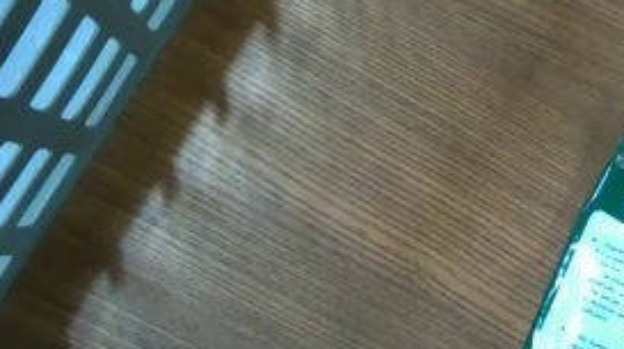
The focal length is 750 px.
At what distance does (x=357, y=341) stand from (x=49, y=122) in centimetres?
13.3

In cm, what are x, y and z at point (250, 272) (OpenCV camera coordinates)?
(-2.2, 3.6, 28.3)

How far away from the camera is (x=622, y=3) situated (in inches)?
10.92

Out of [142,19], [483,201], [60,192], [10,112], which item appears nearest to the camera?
[10,112]

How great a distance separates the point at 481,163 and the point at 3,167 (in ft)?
0.529

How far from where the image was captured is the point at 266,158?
286 mm

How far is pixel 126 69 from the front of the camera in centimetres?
24.4

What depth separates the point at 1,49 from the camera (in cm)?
16.4

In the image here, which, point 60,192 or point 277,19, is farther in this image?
point 277,19

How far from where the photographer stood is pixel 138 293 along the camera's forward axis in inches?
11.29

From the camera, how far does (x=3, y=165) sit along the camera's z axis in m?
0.196

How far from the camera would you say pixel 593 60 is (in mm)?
276

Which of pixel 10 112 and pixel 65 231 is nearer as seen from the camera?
pixel 10 112

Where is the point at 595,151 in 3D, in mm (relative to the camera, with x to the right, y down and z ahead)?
(109, -9, 273)

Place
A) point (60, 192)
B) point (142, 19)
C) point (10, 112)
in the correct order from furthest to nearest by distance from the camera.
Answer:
point (60, 192) → point (142, 19) → point (10, 112)

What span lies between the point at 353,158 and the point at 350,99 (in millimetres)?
23

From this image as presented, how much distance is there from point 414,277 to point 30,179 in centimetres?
13.4

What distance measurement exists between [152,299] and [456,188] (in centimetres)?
12.0

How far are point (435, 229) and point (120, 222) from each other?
4.63 inches

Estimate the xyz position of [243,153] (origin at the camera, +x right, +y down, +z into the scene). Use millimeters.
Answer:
(-25, -8, 288)

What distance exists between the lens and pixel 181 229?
0.943ft

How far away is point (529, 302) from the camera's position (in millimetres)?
270

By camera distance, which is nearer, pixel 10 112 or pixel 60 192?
pixel 10 112
